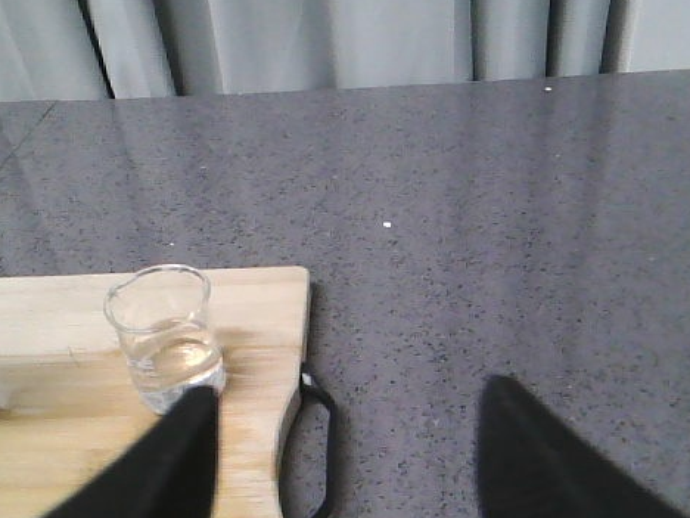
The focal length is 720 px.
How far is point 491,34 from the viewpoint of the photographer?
0.69 meters

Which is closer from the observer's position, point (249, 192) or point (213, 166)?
point (249, 192)

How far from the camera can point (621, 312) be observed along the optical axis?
0.42 metres

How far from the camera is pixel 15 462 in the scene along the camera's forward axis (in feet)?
1.12

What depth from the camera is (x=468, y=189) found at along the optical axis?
0.54m

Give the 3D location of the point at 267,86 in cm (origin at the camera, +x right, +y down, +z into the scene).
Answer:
(-7.7, -17.1, 71.3)

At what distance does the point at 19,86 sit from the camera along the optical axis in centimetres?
72.1

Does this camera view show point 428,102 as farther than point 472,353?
Yes

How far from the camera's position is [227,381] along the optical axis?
37.5 centimetres

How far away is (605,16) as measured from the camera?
675mm

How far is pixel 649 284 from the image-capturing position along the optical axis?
0.44 m

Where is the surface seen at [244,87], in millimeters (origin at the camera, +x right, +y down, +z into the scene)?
(-100, -170, 713)

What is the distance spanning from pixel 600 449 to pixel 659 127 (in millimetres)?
351

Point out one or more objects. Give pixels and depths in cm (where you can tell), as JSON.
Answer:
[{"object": "beaker", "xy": [167, 334]}, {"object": "black handle", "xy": [308, 464], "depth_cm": 35.2}]

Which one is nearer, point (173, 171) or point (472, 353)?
point (472, 353)

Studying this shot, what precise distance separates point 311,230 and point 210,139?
179 millimetres

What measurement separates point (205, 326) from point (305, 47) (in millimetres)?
425

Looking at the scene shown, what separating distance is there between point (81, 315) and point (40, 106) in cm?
37.2
